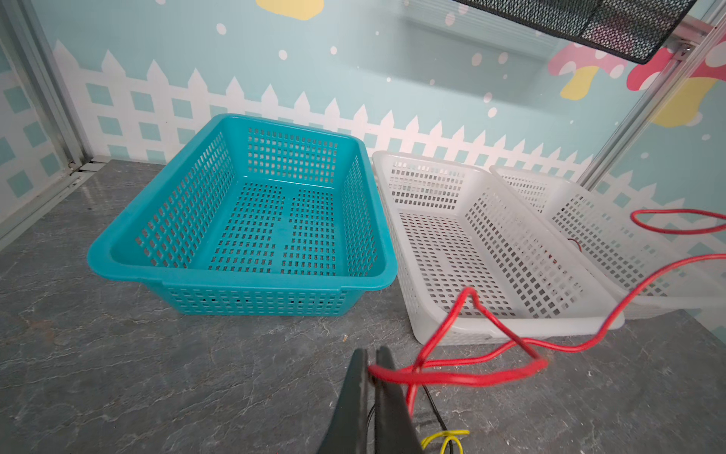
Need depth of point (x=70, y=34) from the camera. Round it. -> Approx. 15in
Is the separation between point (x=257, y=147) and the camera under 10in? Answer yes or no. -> No
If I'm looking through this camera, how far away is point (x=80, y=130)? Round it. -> Approx. 18in
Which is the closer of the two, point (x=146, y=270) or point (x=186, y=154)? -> Point (x=146, y=270)
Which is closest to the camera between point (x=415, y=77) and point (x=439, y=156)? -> Point (x=415, y=77)
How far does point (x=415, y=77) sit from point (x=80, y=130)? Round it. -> Approx. 24in
